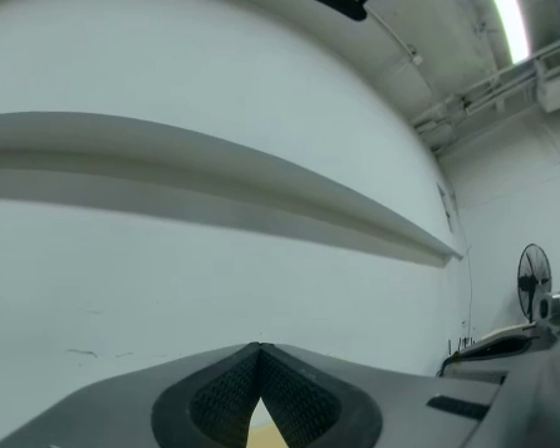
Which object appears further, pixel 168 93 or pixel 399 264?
pixel 399 264

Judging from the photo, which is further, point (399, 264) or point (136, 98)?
point (399, 264)

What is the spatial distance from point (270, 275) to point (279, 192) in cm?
27.3

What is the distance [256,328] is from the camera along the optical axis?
0.47 metres

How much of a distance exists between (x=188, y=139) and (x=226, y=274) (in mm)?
342

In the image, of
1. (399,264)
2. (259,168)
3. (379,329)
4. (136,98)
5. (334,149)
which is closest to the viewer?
(136,98)

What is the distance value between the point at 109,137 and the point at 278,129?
16.09 inches

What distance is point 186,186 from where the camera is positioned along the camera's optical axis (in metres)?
0.48

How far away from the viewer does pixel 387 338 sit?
2.671ft

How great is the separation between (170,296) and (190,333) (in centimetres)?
10.2

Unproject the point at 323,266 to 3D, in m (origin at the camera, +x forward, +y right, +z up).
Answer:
(0.677, 0.160, -0.152)

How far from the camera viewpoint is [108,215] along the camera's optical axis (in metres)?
0.35

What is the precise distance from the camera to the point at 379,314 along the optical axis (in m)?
0.81

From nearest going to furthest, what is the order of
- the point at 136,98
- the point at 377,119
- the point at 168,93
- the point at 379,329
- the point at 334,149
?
the point at 136,98 < the point at 168,93 < the point at 334,149 < the point at 379,329 < the point at 377,119

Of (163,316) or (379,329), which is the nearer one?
(163,316)

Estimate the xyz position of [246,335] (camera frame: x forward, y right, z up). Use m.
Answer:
(0.445, -0.084, -0.298)

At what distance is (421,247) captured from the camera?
54.30 inches

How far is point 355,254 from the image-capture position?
81.7 cm

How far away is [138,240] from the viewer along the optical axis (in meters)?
0.38

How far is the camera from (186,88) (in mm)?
368

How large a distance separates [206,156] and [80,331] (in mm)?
510

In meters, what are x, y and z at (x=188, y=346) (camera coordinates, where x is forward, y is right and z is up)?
(0.356, -0.212, -0.290)

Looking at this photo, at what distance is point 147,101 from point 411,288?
5.041ft
